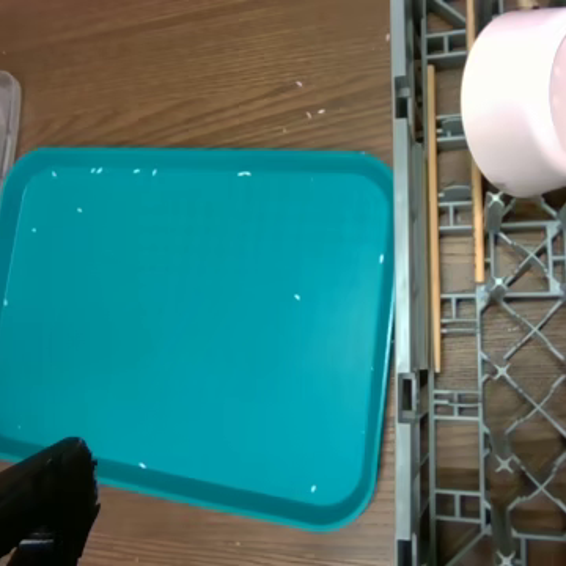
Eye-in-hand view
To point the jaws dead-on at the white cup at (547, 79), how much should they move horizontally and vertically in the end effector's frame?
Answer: Move the gripper 4.5 in to the right and 2.2 in up.
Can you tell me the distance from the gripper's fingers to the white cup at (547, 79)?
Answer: 10.2 in in a straight line.
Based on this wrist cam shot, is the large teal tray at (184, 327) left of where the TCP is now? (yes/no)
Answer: Yes.
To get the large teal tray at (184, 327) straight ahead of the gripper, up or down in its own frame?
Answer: It's down.
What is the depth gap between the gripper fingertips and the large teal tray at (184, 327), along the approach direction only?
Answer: Estimated 12.8 in.
